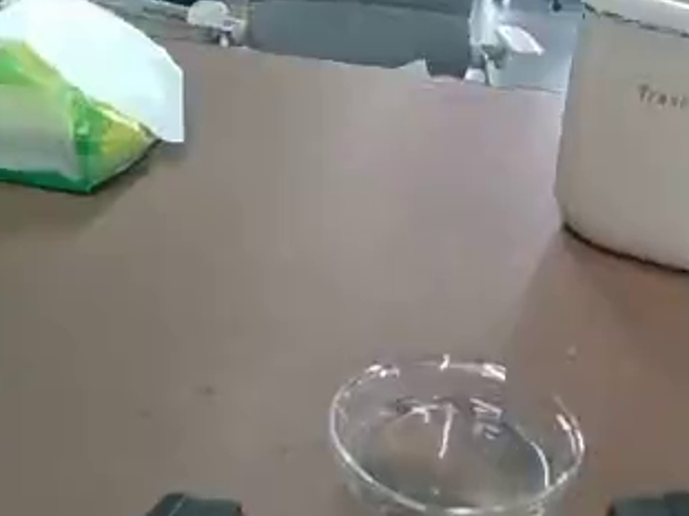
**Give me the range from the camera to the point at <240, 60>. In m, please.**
around 0.727 m

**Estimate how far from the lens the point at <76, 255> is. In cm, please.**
around 41.3 cm

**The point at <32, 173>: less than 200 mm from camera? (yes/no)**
no

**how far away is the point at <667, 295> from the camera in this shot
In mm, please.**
around 409 mm

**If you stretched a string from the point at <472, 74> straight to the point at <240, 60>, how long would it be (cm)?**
around 99.6 cm

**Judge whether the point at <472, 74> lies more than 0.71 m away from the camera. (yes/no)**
yes

